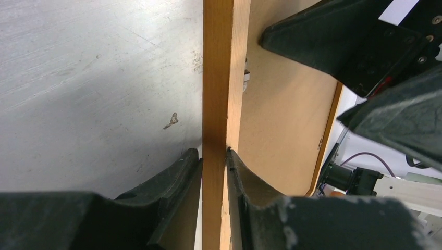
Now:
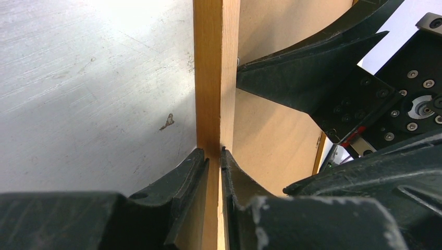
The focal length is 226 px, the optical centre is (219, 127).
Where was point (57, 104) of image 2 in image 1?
[61, 102]
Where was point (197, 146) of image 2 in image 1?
[201, 145]
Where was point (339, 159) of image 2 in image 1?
[340, 160]
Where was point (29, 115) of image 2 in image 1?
[34, 112]
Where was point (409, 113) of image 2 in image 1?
moved
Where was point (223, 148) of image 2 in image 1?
[229, 148]
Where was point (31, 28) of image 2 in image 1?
[37, 24]
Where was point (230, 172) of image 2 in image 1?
[238, 172]
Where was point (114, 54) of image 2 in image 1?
[120, 51]
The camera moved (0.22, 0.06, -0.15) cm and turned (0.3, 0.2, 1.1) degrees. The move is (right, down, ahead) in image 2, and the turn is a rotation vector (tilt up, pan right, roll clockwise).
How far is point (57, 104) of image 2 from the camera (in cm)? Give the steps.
Same point in image 1: (61, 102)
Lens distortion: small
Corrected for the turn = (61, 102) rotated by (-0.3, -0.2, -1.1) degrees = (59, 106)
Shift in x = 59 - 57 = 2 px, too small to triangulate
Depth: about 8.3 cm
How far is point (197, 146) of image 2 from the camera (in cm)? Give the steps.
Same point in image 1: (201, 145)
Lens distortion: small
Corrected for the turn = (201, 145) rotated by (-0.3, -0.2, -1.1) degrees = (201, 147)
Shift in x = 201 - 197 = 4 px, too small to triangulate
Depth: about 15.5 cm
